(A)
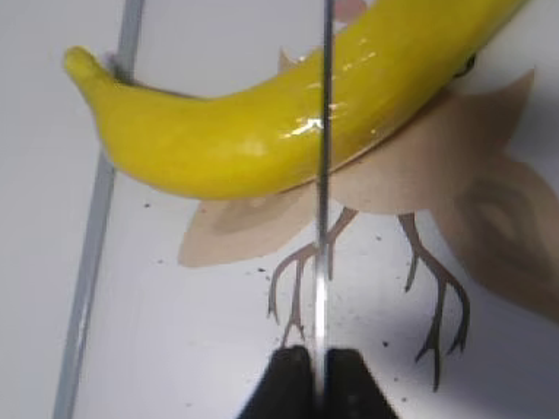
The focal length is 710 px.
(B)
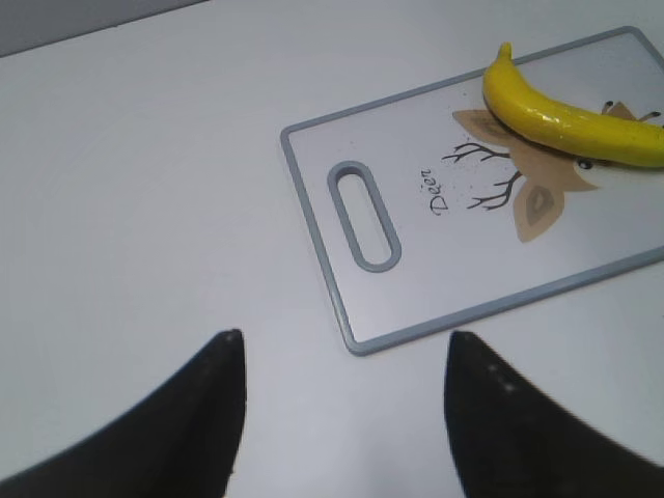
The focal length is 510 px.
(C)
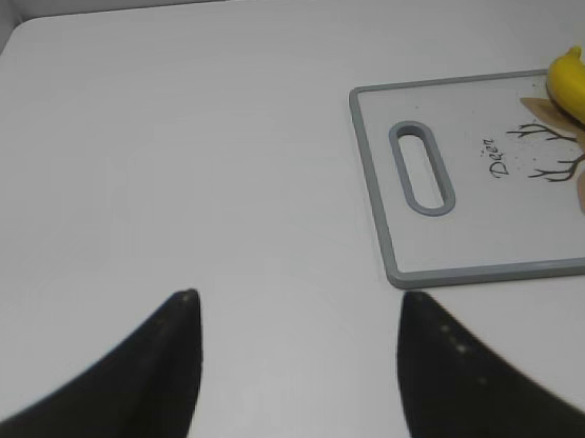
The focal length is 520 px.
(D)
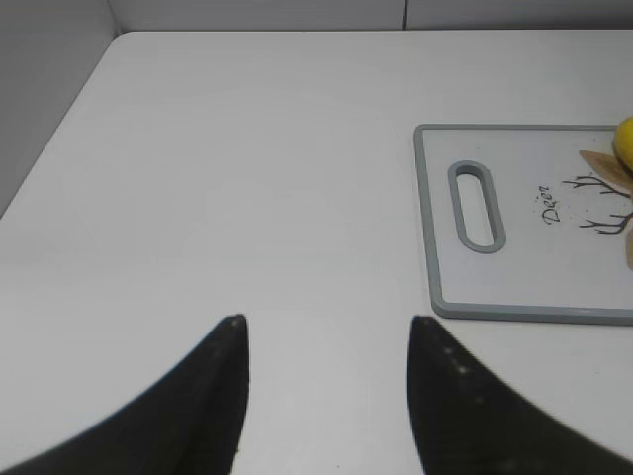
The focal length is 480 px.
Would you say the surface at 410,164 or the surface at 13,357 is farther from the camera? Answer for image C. The surface at 410,164 sits farther back.
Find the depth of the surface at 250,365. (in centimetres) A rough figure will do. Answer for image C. Close to 35 cm.
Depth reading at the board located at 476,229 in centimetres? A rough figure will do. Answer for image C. About 40 cm.
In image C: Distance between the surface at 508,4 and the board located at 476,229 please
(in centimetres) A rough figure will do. That's roughly 34 cm.
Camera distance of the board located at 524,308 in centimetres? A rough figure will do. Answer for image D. It's 37 cm away.
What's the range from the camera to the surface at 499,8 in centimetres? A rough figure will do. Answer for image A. Close to 22 cm.
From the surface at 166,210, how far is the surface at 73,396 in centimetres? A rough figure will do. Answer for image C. The distance is about 37 cm.
